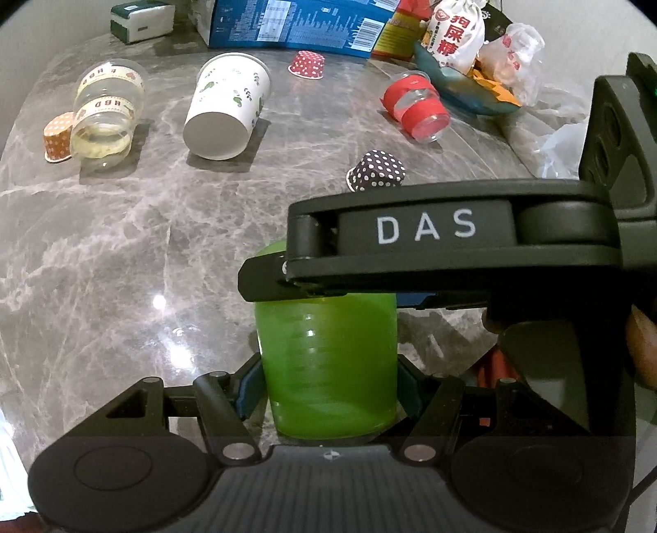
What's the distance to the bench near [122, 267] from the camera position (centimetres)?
15.4
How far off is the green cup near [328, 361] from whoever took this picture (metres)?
0.112
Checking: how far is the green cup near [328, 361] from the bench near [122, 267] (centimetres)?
13.7
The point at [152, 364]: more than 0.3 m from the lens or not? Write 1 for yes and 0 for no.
0
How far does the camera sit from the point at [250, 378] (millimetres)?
115
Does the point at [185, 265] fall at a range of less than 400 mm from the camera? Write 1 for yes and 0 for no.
1
